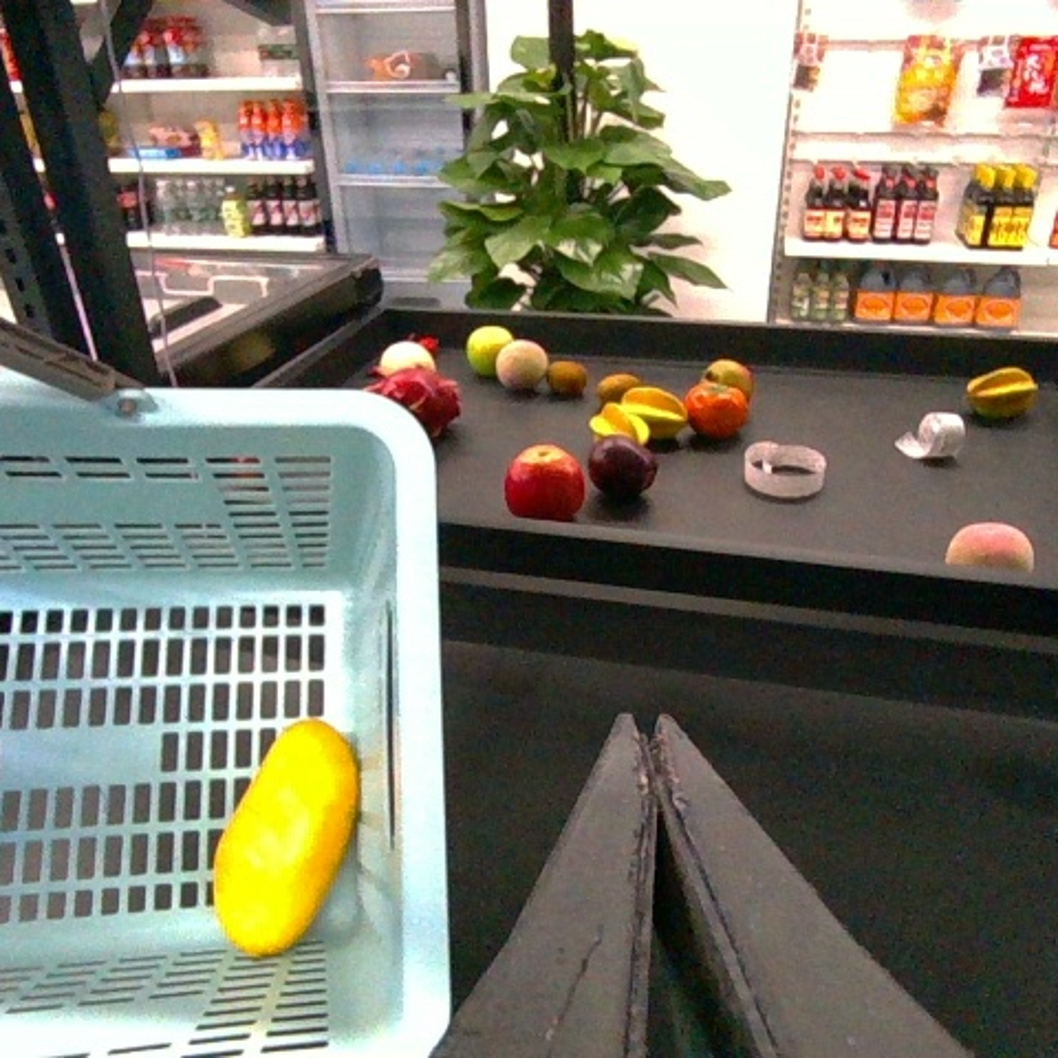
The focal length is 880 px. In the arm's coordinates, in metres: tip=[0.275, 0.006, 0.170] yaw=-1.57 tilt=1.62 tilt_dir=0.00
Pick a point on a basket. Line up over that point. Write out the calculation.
Basket: at (406, 662)
Where the gripper would land: (620, 736)
Error right in the image ≈ -0.072 m
Error up in the image ≈ 0.216 m
Image right, in the arm's axes = (cos(yaw), sin(yaw)) = (cos(-1.57), sin(-1.57)) = (0.001, -1.000)
Image up, in the arm's axes = (-sin(yaw), cos(yaw)) = (1.000, 0.001)
Move = error right × image right + error up × image up = -0.072 × (0.001, -1.000) + 0.216 × (1.000, 0.001) = (0.216, 0.072) m
New position = tip + move = (0.275, 0.006) + (0.216, 0.072) = (0.491, 0.078) m
Distance to move = √(0.216² + 0.072²) = 0.228 m
Already lined up (within 0.02 m)? 0.228 ≥ 0.02, so no
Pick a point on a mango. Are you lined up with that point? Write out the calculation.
Mango: at (287, 840)
Where the gripper would land: (620, 736)
Error right in the image ≈ -0.154 m
Error up in the image ≈ 0.251 m (measured in the arm's xy plane; from this camera angle, the point appears below the landing spot)
Image right, in the arm's axes = (cos(yaw), sin(yaw)) = (cos(-1.57), sin(-1.57)) = (0.001, -1.000)
Image up, in the arm's axes = (-sin(yaw), cos(yaw)) = (1.000, 0.001)
Move = error right × image right + error up × image up = -0.154 × (0.001, -1.000) + 0.251 × (1.000, 0.001) = (0.251, 0.154) m
New position = tip + move = (0.275, 0.006) + (0.251, 0.154) = (0.526, 0.160) m
Distance to move = √(0.251² + 0.154²) = 0.294 m
Lined up (within 0.02 m)? 0.294 ≥ 0.02, so no
